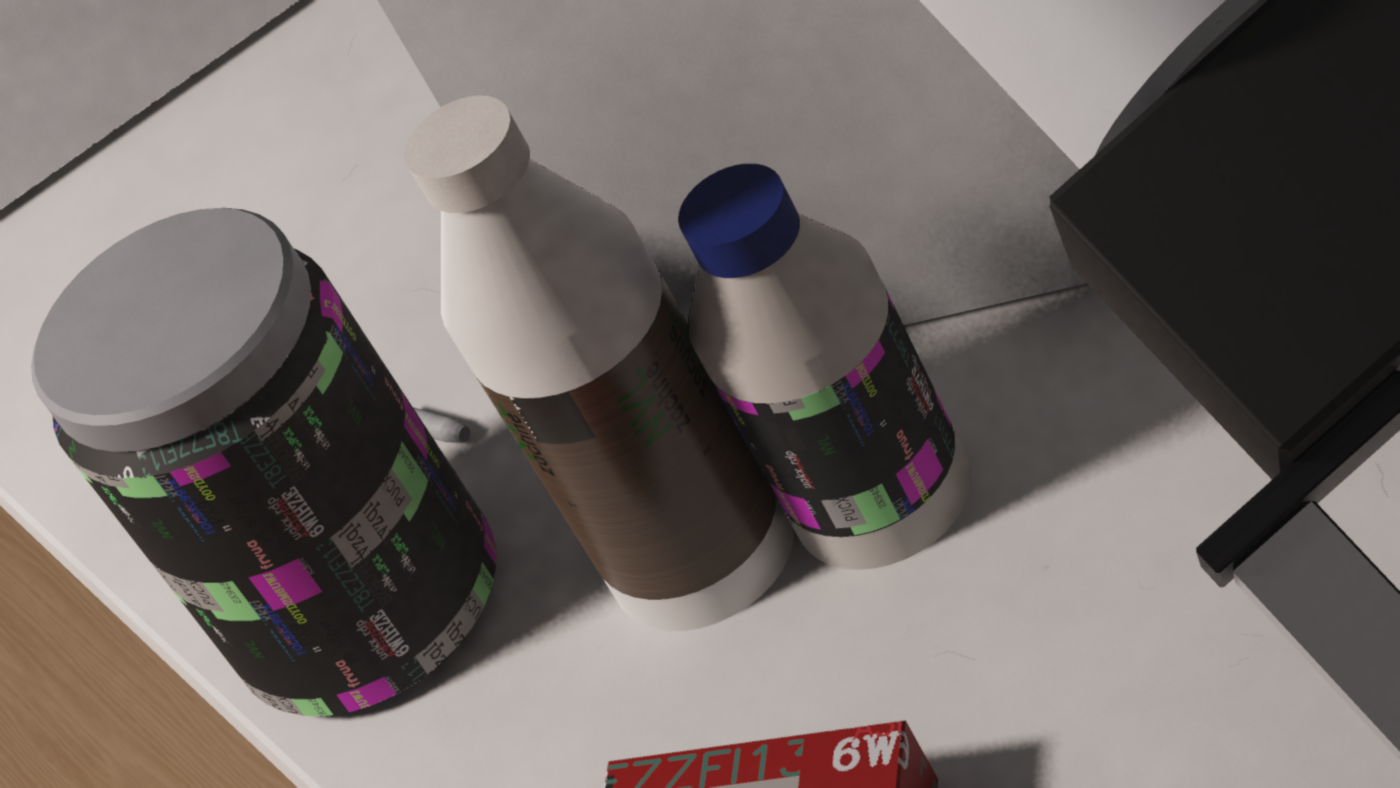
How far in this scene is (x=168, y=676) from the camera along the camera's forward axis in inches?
75.72

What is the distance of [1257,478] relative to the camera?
0.882m

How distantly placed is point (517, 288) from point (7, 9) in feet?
1.288

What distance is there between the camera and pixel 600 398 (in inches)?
33.74

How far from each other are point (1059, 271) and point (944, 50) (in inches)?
3.65

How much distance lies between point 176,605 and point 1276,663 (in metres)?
0.364

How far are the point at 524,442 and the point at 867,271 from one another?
105 millimetres

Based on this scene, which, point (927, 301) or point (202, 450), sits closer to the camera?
point (202, 450)

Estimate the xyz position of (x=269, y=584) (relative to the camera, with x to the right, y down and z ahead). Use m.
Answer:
(-0.122, 0.054, 0.904)

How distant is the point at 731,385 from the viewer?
868mm

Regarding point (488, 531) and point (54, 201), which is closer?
point (488, 531)

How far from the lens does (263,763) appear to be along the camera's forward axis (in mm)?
1843

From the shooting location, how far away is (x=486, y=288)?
839 mm

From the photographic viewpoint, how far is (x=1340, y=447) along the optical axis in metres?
0.545

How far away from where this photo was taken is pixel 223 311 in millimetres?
876

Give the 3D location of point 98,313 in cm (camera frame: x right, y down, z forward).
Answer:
(-16.9, -2.3, 89.7)

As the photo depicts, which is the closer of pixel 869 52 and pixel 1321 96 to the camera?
pixel 1321 96

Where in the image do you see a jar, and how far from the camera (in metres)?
[264,460], 0.876 metres
